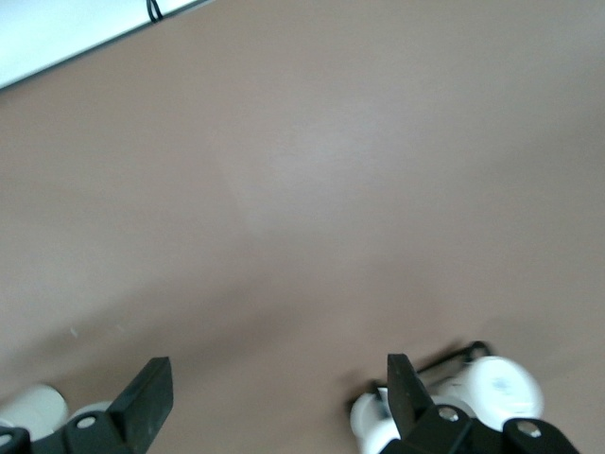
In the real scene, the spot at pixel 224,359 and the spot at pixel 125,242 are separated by 0.24 m, point to point.
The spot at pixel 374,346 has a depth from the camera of 0.60 m.
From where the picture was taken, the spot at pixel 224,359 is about 0.59 m away.
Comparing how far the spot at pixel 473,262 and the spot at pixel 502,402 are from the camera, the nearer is the spot at pixel 502,402.
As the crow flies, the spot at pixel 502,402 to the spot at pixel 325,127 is 0.44 m.
